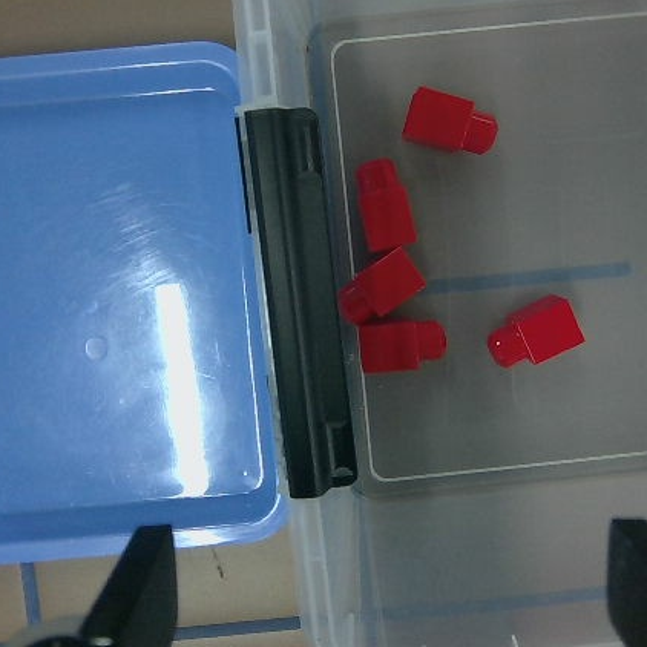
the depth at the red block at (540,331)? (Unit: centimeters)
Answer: 46.5 centimeters
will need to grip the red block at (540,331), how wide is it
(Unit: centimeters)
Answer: 3.6 centimeters
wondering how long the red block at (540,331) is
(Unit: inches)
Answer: 2.3 inches
